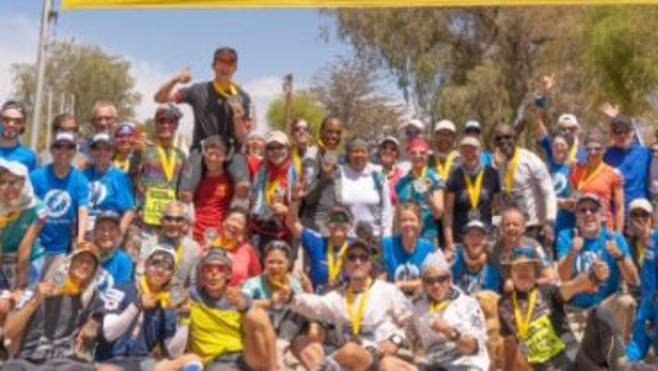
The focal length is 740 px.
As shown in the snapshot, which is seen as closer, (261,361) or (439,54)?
(261,361)

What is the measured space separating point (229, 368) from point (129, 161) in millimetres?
2608

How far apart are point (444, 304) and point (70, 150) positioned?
3.54 meters

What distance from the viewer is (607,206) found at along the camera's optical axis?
22.8 ft

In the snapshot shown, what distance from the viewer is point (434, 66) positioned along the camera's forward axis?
26.2 meters

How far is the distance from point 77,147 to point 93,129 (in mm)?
1196

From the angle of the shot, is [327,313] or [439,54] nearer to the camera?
[327,313]

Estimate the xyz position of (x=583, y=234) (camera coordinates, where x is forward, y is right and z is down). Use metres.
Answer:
(6.07, 2.15, 0.42)

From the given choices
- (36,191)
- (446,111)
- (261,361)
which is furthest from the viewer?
(446,111)

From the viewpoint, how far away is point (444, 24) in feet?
87.8

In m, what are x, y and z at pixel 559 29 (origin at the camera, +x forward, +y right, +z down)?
(26.06, 8.41, -5.71)

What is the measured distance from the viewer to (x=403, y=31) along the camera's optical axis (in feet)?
87.2

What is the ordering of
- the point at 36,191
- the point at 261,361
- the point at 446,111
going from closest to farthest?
the point at 261,361
the point at 36,191
the point at 446,111

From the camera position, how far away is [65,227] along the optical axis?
262 inches

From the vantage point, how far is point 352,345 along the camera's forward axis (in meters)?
5.79

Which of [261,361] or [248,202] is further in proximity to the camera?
[248,202]

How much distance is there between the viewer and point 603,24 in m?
23.5

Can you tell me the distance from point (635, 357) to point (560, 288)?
824 millimetres

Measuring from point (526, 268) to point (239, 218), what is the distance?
2.64m

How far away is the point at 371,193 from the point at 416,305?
1671mm

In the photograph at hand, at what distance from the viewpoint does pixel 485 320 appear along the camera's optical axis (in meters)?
5.56

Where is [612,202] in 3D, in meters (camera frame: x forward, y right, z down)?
(7.05, 2.80, 0.17)

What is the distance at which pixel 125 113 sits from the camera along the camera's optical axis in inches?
2331
